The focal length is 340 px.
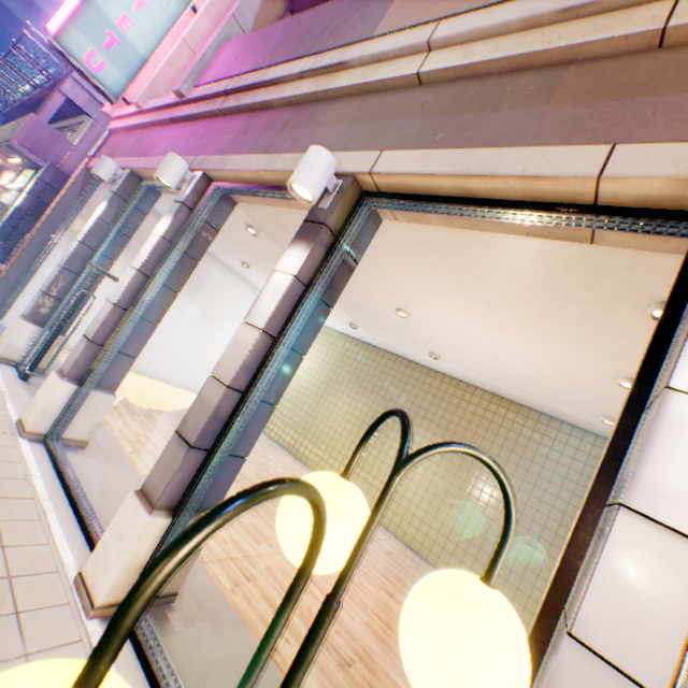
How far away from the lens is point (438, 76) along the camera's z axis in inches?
122

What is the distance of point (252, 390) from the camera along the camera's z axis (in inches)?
120

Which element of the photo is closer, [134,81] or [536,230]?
[536,230]

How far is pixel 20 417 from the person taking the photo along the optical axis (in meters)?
4.76

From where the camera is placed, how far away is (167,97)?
6.67 metres

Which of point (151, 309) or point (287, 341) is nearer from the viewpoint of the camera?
point (287, 341)

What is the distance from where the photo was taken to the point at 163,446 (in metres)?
6.41

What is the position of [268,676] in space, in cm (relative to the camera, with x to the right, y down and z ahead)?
(-65, 285, 295)

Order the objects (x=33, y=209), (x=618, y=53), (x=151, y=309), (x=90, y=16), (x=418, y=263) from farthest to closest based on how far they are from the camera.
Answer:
(x=33, y=209), (x=90, y=16), (x=151, y=309), (x=418, y=263), (x=618, y=53)

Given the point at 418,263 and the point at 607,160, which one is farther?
the point at 418,263

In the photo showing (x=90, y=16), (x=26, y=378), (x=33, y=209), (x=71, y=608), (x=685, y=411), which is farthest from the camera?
(x=33, y=209)

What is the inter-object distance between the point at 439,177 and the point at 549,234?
97cm

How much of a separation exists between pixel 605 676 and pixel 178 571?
3200 mm

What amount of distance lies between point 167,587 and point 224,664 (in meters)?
0.80

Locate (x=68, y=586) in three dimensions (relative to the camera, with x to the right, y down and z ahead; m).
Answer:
(-2.22, 1.95, 2.76)

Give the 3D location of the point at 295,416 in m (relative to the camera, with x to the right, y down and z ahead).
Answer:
(-1.67, 2.47, 11.73)

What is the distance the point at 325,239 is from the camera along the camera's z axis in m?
3.23

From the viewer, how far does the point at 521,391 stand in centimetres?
756

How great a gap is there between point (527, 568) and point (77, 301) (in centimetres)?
1029

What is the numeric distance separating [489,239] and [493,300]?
50.3 inches

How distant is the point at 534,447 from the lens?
805 cm

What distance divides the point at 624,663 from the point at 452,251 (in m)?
3.42

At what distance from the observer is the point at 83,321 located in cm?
930
